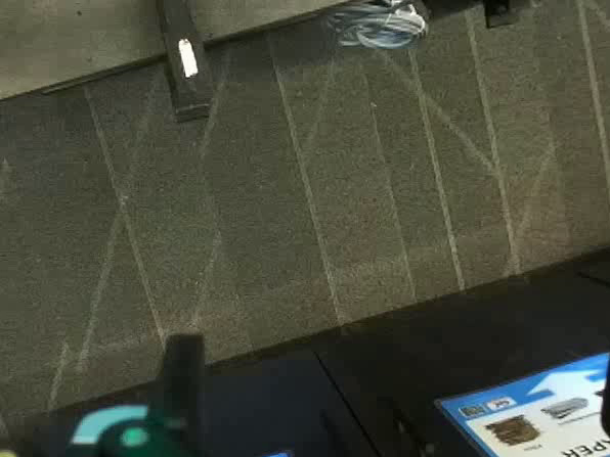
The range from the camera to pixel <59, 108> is 45 in.
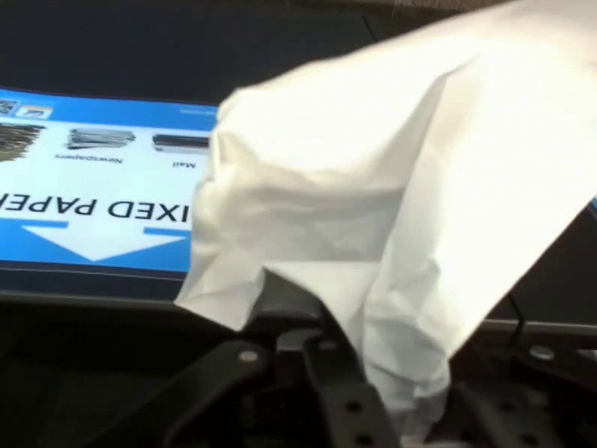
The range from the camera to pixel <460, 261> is 5 in.
